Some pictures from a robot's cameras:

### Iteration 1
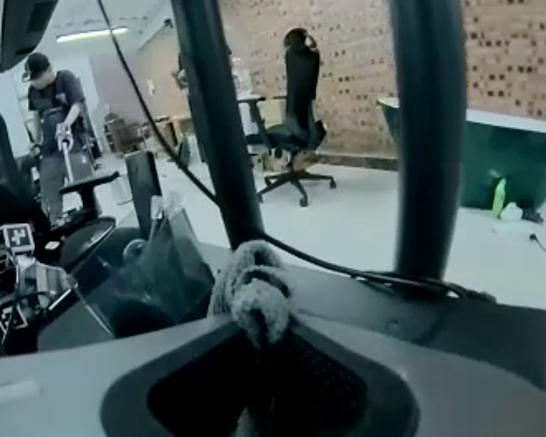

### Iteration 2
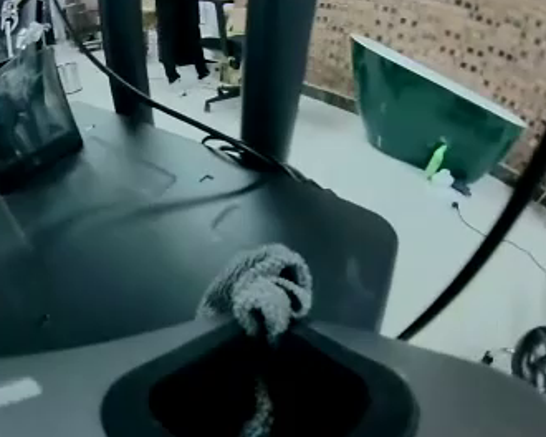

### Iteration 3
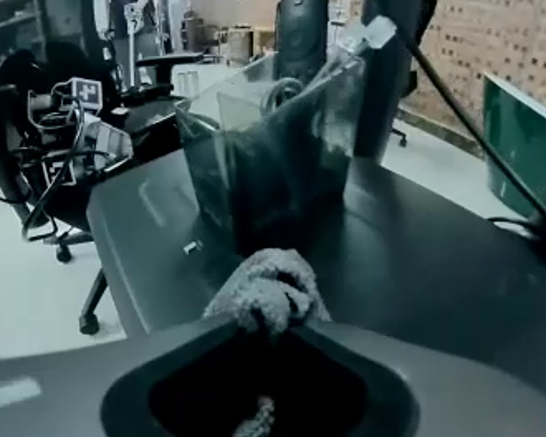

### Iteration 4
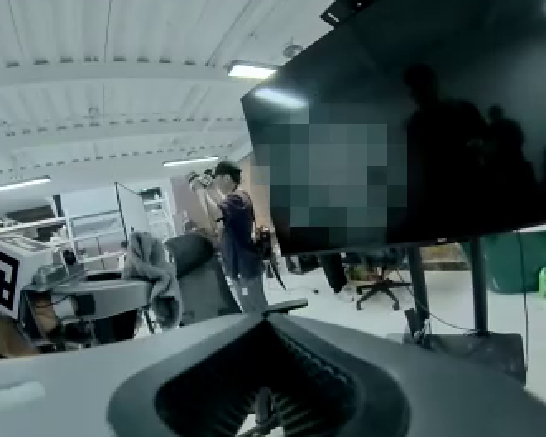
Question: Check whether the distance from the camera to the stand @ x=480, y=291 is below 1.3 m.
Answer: Yes.

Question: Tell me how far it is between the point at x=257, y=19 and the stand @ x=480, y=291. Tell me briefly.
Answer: Just about 2.60 m.

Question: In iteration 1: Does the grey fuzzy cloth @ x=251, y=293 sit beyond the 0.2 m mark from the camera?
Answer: No.

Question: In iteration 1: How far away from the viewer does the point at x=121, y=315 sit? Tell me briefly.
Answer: Depth: 0.16 m.

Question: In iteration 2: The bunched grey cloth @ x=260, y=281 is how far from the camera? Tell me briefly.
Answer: Maybe 0.10 m.

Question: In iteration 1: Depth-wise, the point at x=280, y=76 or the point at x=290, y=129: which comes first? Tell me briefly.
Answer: Should be the point at x=290, y=129.

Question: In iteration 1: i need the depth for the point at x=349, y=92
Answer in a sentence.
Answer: It's roughly 2.09 m from the lens.

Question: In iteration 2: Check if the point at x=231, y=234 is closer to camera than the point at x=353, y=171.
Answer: Yes.

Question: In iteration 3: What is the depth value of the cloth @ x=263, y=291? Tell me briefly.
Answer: About 0.09 m from the camera.

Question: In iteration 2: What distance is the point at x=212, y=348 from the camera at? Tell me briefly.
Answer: Estimated at 0.08 m.

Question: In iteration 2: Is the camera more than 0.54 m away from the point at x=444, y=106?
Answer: Yes.

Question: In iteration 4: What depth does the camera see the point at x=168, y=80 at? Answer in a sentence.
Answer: It's 2.31 m away.

